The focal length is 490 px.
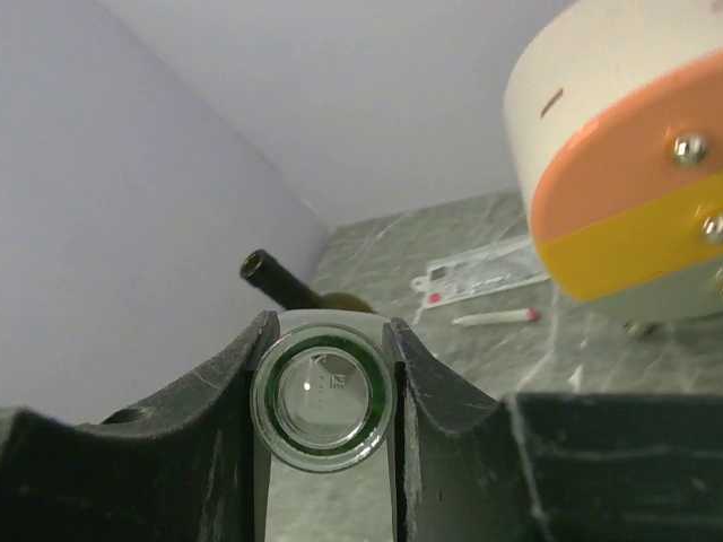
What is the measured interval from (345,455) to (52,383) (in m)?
0.654

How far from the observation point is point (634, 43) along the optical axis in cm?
32.2

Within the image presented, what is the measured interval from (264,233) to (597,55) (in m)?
0.645

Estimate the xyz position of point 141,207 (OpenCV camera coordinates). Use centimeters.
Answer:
(-33.1, -9.6, 72.9)

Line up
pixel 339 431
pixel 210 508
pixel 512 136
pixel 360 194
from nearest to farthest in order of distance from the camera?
pixel 210 508 < pixel 339 431 < pixel 512 136 < pixel 360 194

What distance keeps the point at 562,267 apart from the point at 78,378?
1.999 feet

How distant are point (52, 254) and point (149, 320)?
0.157 metres

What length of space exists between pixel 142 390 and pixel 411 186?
1.672 feet

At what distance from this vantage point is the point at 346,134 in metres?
0.757

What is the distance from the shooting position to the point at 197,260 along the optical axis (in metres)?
0.783

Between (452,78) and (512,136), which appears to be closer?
(512,136)

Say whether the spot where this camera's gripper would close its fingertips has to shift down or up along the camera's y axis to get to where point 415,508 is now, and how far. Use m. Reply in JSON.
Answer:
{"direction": "down", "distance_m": 0.022}

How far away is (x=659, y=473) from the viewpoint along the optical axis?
3.1 centimetres

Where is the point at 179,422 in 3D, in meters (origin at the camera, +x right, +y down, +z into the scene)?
(-0.026, 0.021, 0.068)

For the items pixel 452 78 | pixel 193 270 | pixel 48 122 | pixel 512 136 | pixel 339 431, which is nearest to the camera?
pixel 339 431

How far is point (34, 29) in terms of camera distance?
65.1cm

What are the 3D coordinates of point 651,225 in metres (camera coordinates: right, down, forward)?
(0.207, -0.033, 0.351)

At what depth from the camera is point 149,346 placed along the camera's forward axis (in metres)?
0.714

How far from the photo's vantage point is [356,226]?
0.919 meters

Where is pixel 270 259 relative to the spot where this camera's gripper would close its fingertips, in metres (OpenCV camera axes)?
(-0.066, -0.028, 0.249)

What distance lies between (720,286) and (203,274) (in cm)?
67.1

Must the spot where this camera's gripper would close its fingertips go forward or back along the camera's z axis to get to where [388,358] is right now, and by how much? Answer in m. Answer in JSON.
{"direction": "back", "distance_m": 0.036}

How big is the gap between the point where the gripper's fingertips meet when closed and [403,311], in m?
0.553

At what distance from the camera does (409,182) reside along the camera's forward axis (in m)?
0.785

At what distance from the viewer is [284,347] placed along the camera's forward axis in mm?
111

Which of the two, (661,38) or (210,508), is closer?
(210,508)

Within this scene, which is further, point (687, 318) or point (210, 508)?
point (687, 318)
